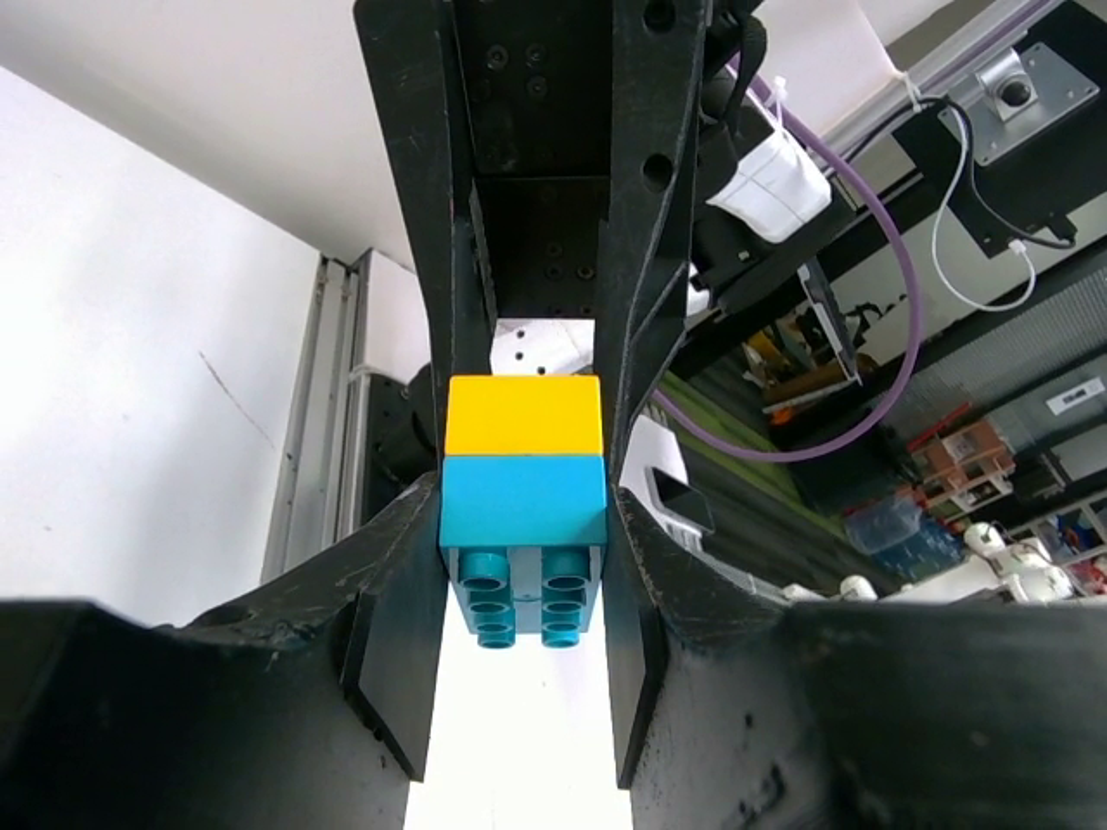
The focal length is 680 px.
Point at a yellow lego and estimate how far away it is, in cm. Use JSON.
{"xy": [502, 414], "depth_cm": 14.2}
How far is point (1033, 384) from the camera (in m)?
4.488
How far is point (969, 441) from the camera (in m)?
4.639
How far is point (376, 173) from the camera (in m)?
0.743
